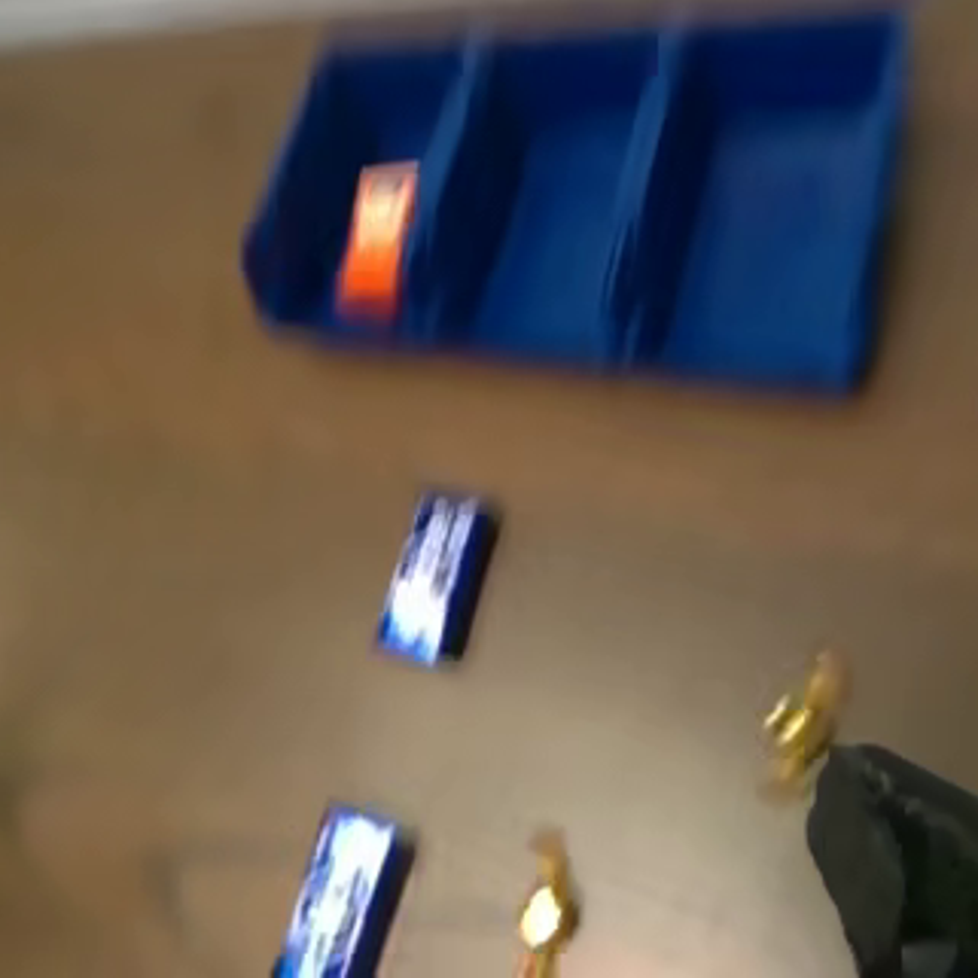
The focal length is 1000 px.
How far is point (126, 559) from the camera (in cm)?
57.1
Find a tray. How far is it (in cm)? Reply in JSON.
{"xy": [659, 159], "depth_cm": 44.4}
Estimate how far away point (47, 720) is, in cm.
54.7
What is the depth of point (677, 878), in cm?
39.0
